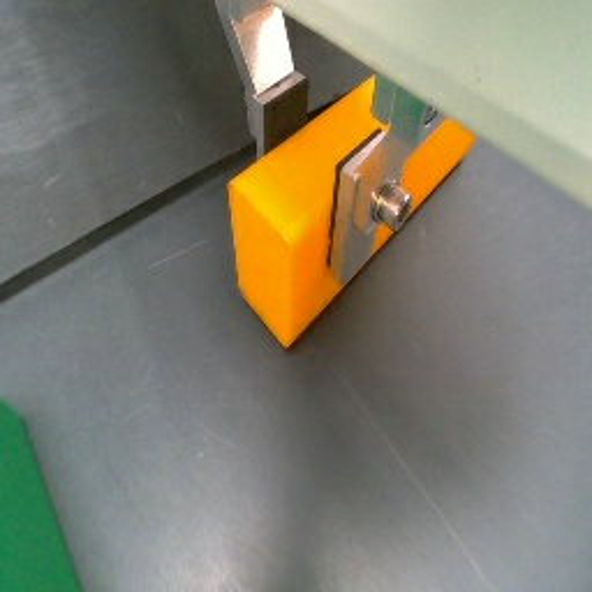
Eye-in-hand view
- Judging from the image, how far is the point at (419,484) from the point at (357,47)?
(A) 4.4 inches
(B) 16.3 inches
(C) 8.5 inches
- A
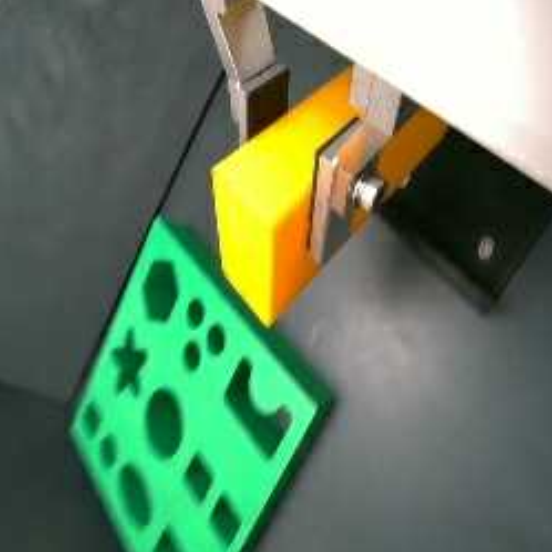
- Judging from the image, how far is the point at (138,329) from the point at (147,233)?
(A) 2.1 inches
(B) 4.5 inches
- B
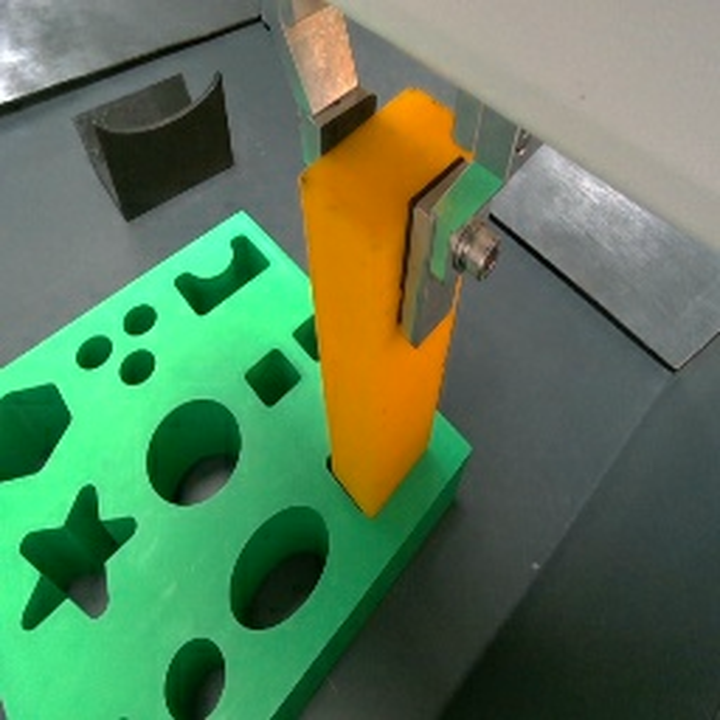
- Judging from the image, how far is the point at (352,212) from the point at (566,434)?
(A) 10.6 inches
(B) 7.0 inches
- A
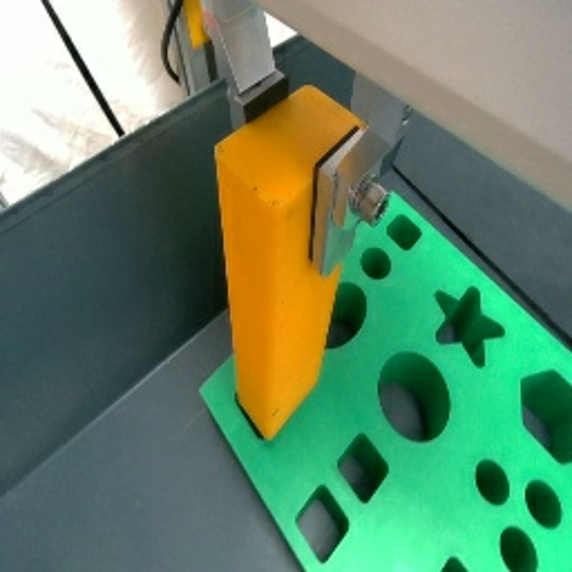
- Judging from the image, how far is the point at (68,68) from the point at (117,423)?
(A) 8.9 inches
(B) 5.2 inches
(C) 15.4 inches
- A
